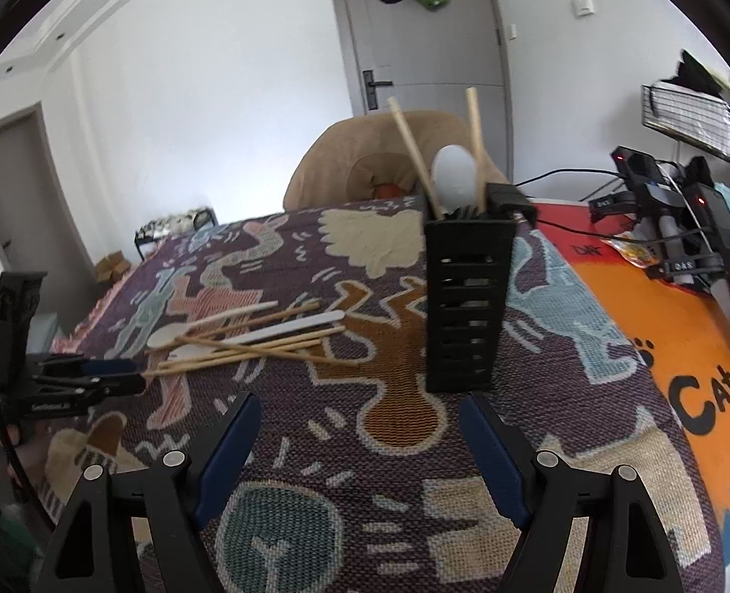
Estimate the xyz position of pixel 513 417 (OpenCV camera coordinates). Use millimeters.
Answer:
(96, 76, 172)

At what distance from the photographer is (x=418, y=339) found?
24.5cm

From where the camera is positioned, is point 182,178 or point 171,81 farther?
point 182,178

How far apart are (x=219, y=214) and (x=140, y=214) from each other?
743 millimetres

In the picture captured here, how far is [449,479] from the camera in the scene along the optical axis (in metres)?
0.147

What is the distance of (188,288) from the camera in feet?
1.245

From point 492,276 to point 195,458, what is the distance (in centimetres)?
14.5

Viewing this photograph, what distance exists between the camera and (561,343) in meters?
0.212

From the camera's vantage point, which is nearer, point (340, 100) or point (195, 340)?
point (195, 340)

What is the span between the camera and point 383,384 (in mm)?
213

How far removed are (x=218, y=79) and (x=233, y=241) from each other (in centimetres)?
156.4

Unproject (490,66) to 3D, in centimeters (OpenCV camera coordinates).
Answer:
(67.6, -125.2, 122.6)

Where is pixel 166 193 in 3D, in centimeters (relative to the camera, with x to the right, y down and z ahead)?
(-137.4, -74.2, 175.3)

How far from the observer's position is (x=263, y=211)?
72.65 inches

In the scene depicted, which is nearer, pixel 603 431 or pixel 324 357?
pixel 603 431

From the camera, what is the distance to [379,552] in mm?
116

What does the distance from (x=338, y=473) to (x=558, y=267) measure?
300mm

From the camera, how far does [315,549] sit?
120 millimetres

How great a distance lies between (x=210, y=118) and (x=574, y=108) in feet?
6.069

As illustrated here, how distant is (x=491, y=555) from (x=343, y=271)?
0.304m

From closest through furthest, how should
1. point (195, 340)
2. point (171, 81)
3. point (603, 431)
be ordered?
point (603, 431)
point (195, 340)
point (171, 81)

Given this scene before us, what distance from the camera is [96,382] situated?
18.2 centimetres

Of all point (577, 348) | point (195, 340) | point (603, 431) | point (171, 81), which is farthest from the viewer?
point (171, 81)
